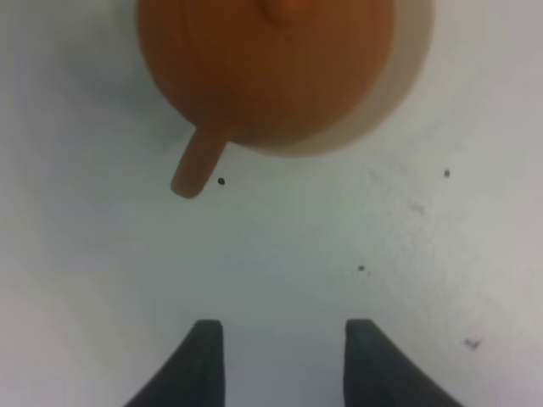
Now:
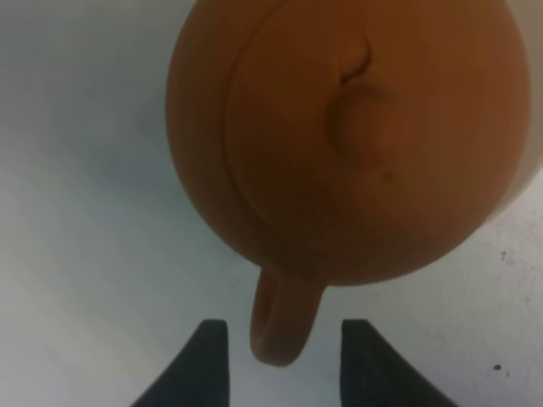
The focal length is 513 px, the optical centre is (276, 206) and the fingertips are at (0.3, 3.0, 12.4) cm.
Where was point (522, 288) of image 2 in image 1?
[385, 204]
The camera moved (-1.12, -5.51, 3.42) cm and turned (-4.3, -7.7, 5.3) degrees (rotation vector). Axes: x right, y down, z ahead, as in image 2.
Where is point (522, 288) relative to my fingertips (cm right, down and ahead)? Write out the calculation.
In image 1: (385, 204)
Lens distortion: small
With the camera's turn undone = (385, 204) rotated by (4.3, 7.7, -5.3) degrees = (458, 151)
Shift in y = 151 - 288 = -137 px
Pixels from centre = 151 - 206 = -55 px
Depth = (focal length · move down - pixels from centre · move ahead) / shift = (513 · (-5.51) - (-55) · 3.42) / (-137) = (-2826.63 - (-188.1)) / (-137) = -2638.53 / (-137) = 19.3 cm
Right of the camera ≈ 9.1 cm
Down from the camera ≈ 3.0 cm
Offset = (right, down, depth) - fingertips = (9.1, 3.0, 19.3) - (0.3, 3.0, 12.4) = (8.8, 0.0, 6.9) cm
Would the fingertips close on that exact spot? no
